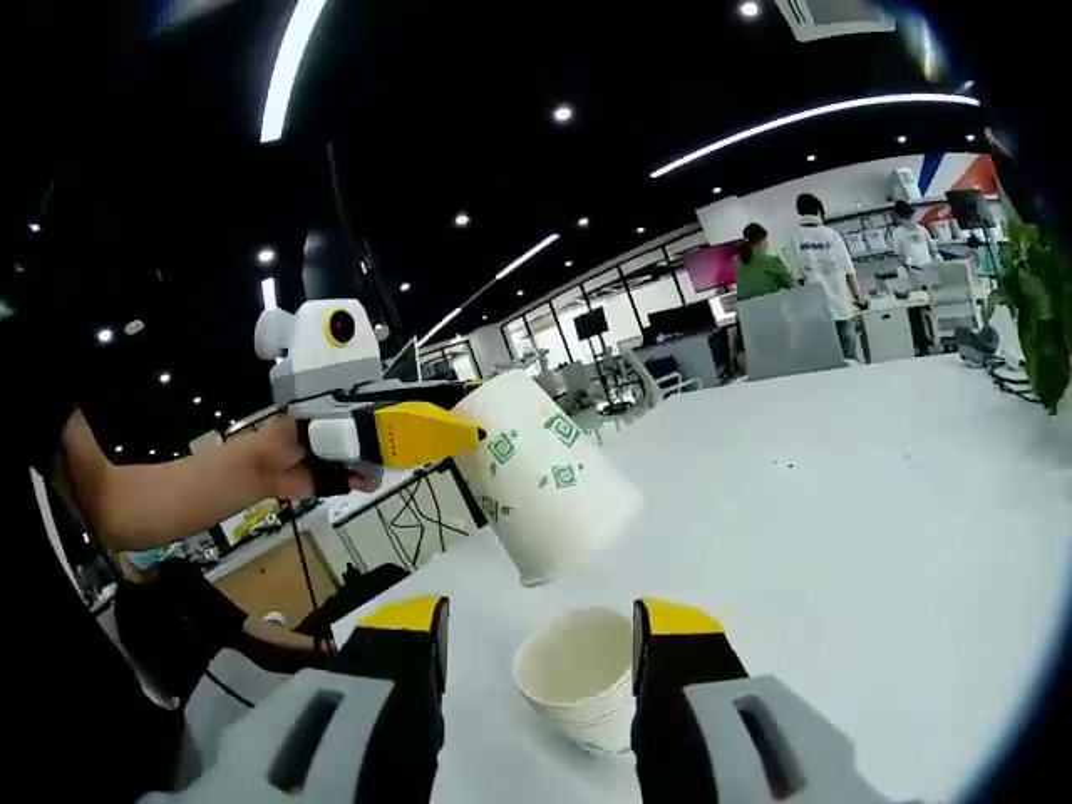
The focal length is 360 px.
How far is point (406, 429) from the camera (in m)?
0.139
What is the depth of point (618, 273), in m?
5.110
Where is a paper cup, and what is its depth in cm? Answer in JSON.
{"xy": [553, 494], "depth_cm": 13.6}
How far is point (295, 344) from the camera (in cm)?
18.4
